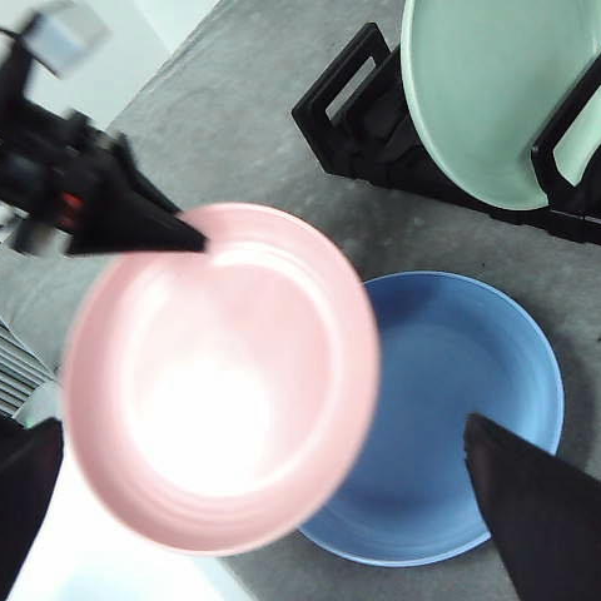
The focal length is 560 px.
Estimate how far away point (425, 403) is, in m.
0.373
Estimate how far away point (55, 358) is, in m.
0.622
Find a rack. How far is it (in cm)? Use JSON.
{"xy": [356, 113], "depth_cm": 48.7}
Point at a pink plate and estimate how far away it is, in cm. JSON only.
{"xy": [217, 374], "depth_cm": 33.7}
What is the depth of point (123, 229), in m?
0.319
